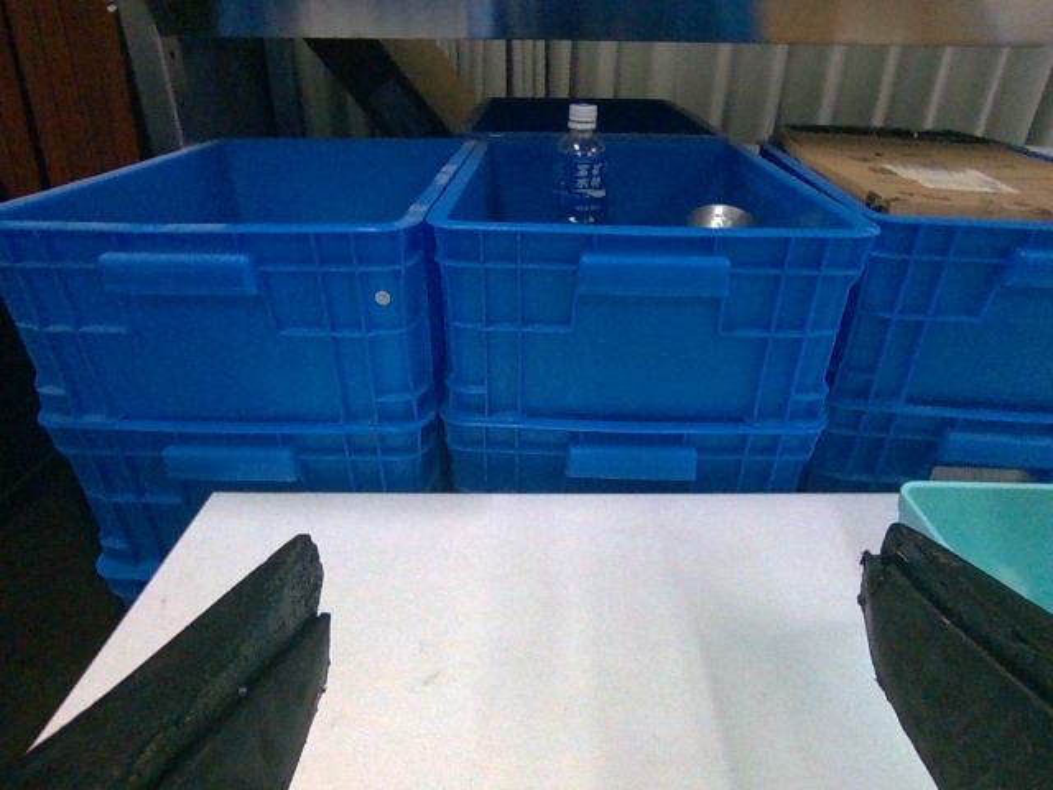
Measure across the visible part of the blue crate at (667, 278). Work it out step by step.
Actual size ≈ 29.4 cm
Edges: (443, 275), (853, 282)
Size in pixels = √((853 − 443)² + (282 − 275)²) = 410 px
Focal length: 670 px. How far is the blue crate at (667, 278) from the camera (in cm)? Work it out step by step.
Distance = focal length × actual size / size in pixels = 670 × 29.4 / 410 = 48.0 cm
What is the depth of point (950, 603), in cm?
8.3
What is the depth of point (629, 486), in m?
0.56
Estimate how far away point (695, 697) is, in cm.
37.5
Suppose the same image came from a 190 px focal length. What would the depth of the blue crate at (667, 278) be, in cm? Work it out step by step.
Distance = focal length × actual size / size in pixels = 190 × 29.4 / 410 = 13.6 cm
